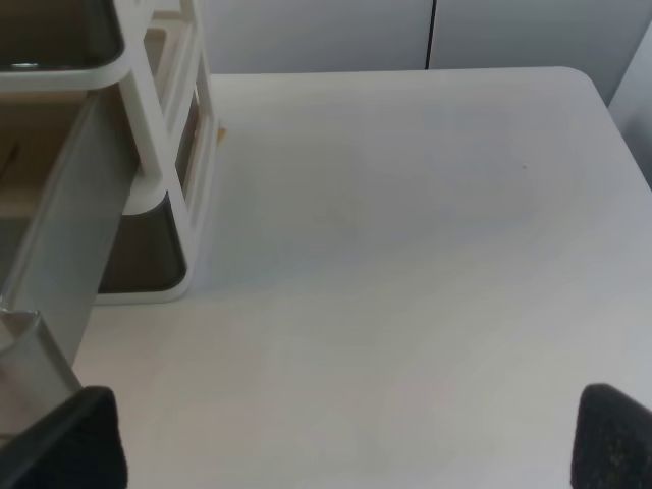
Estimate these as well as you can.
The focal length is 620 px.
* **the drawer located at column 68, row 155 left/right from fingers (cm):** 12.3 left
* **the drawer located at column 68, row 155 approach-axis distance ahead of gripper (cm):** 20.3
